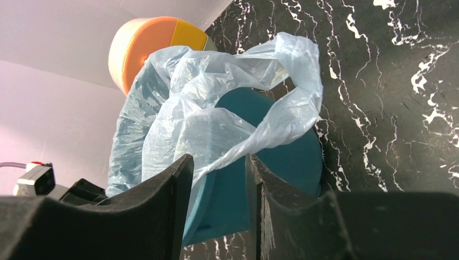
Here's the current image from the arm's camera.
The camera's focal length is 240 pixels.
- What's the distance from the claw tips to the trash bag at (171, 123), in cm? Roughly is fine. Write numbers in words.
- Seven centimetres
